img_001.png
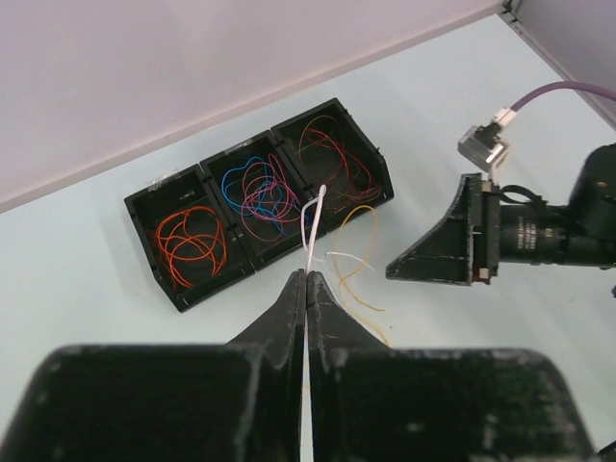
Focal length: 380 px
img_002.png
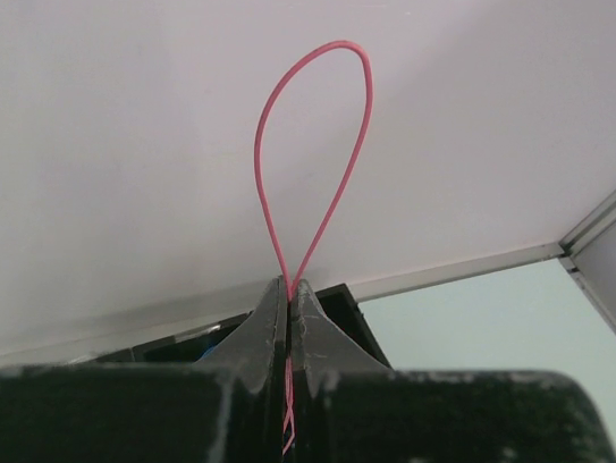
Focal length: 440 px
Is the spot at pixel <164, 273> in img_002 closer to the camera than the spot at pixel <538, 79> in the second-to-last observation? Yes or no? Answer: Yes.
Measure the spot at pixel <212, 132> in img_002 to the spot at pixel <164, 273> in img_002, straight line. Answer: 0.190m.
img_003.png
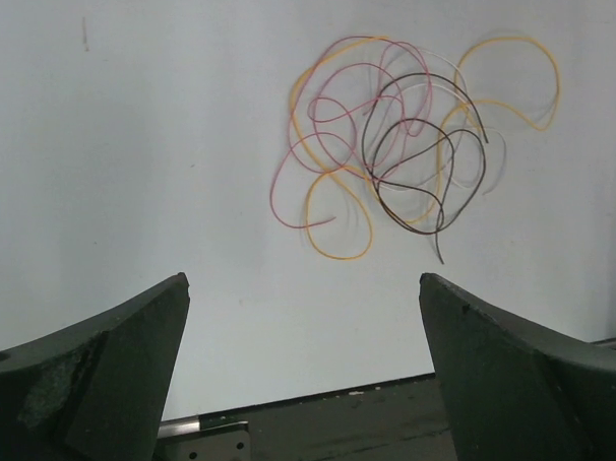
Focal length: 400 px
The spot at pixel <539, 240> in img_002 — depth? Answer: 0.758m.
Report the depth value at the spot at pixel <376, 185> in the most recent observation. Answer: 0.391m.
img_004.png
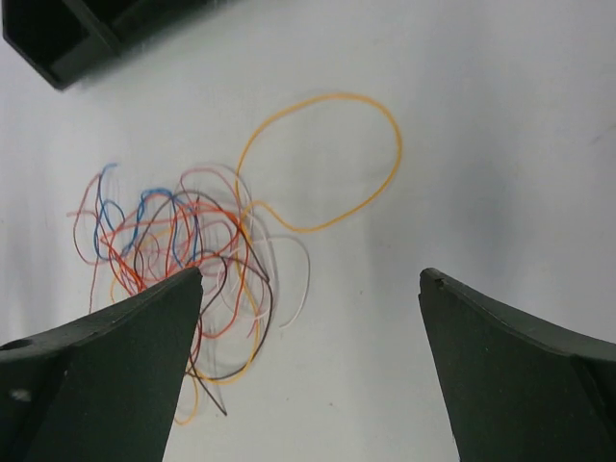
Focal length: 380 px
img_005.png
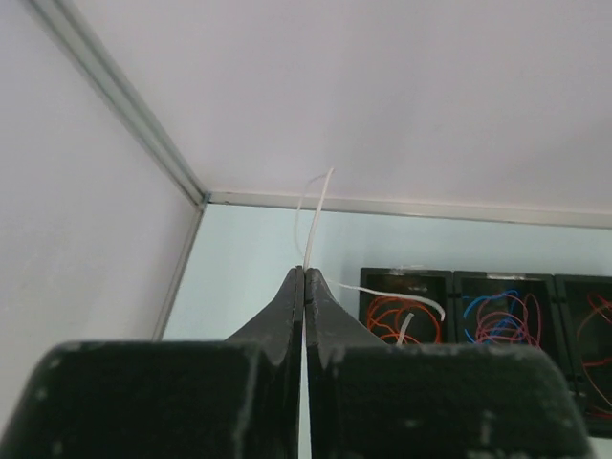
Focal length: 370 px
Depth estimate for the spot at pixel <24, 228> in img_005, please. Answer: 0.405m.
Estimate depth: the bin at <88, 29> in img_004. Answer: 0.355m.
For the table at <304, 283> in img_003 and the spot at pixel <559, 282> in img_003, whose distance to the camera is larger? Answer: The spot at pixel <559, 282> in img_003.
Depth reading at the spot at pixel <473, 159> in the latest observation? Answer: 0.520m.
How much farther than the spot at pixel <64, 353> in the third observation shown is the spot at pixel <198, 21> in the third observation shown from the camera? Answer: 0.252m.
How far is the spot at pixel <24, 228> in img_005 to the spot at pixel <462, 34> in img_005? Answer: 0.501m.
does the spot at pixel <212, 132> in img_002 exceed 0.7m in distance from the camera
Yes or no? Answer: No.
